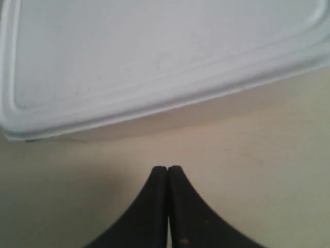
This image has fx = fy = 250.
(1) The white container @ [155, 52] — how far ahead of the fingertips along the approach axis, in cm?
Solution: 3.0 centimetres.
